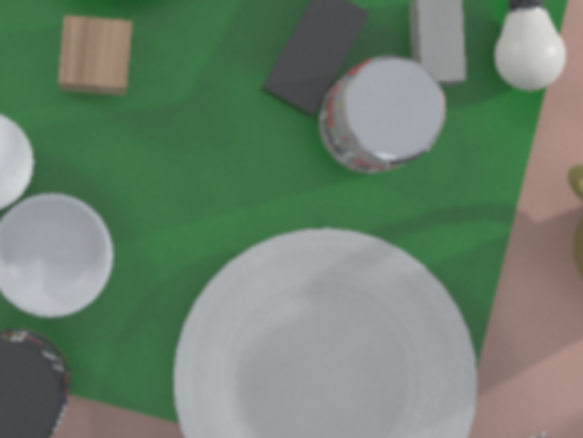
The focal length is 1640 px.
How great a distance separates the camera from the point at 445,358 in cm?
113.0

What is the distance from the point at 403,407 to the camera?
1.135 meters

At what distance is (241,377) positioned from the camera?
3.686ft

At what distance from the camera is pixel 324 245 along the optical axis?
3.675 ft

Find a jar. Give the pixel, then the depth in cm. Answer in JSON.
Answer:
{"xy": [9, 392], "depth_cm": 96.2}

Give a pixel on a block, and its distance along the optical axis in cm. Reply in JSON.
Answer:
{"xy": [439, 37], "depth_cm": 111.8}

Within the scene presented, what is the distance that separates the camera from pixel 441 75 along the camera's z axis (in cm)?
111.7
